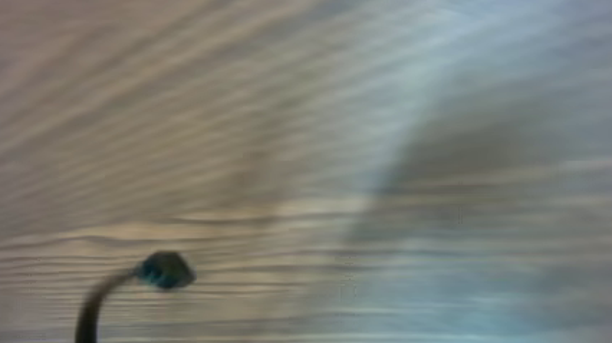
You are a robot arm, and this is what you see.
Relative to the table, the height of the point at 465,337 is 0.0 cm.
